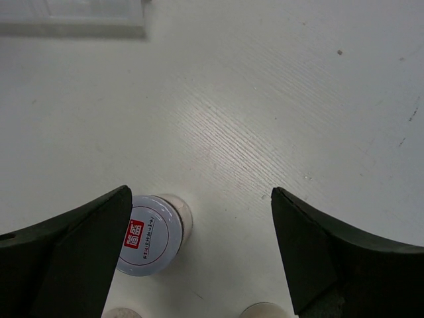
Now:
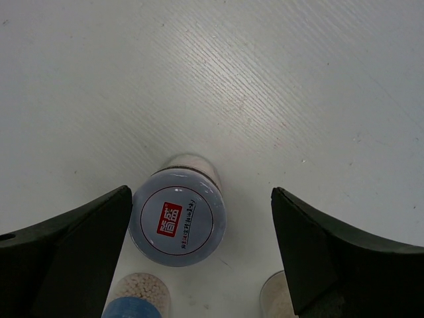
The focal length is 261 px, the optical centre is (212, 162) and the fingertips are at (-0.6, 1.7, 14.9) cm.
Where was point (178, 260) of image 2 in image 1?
[141, 269]
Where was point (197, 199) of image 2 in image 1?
[155, 216]
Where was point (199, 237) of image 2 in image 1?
[157, 249]
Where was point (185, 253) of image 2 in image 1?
[146, 263]
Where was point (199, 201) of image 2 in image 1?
[158, 218]
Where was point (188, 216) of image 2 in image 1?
[149, 230]
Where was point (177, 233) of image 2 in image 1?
[140, 245]
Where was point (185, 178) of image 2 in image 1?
[147, 200]
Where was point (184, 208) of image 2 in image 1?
[145, 224]
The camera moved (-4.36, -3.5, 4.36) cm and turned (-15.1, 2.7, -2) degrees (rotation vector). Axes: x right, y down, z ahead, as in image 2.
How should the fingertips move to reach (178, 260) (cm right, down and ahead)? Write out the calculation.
Same point in image 1: (141, 269)
Lens distortion: small
Without the rotation = (141, 269) rotated by (15.1, -2.7, 2) degrees = (130, 193)
Shift in y = 193 - 260 = -67 px
Pixels from centre = 193 - 162 = 31 px
Depth = (focal length * move down - pixels from centre * move ahead) / shift = (261 * (-3.5) - 31 * 4.36) / (-67) = (-913.5 - 135.16) / (-67) = -1048.66 / (-67) = 15.7 cm
Right of the camera = (x - centre x) * depth / focal length = (178 - 212) * 15.7 / 261 = -2.0 cm
Down from the camera = (y - centre y) * depth / focal length = (260 - 162) * 15.7 / 261 = 5.9 cm
Offset = (right, down, depth) - fingertips = (-2.0, 5.9, 15.7) - (-0.6, 1.7, 14.9) = (-1.4, 4.2, 0.8) cm
Between the fingers? no
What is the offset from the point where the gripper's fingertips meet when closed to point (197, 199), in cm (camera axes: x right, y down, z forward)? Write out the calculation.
Same point in image 1: (155, 216)
Lens distortion: small
Without the rotation = (155, 216) rotated by (15.1, -2.7, 2) degrees = (142, 144)
Shift in x = 142 - 197 = -55 px
Pixels from centre = 142 - 212 = -70 px
Depth = (focal length * move right - pixels from centre * move ahead) / shift = (261 * (-4.36) - (-70) * 4.36) / (-55) = (-1137.96 - (-305.2)) / (-55) = -832.76 / (-55) = 15.1 cm
Right of the camera = (x - centre x) * depth / focal length = (197 - 212) * 15.1 / 261 = -0.9 cm
Down from the camera = (y - centre y) * depth / focal length = (199 - 162) * 15.1 / 261 = 2.1 cm
Offset = (right, down, depth) - fingertips = (-0.9, 2.1, 15.1) - (-0.6, 1.7, 14.9) = (-0.3, 0.4, 0.2) cm
Between the fingers? yes
